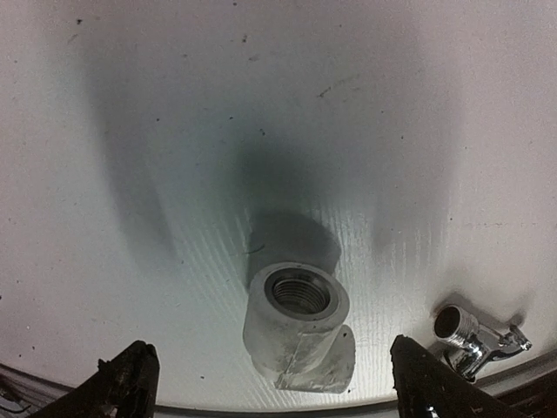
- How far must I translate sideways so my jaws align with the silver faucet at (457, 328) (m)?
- Around 0.087 meters right.
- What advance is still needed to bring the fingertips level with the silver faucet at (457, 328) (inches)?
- The silver faucet at (457, 328): 0.7 inches.
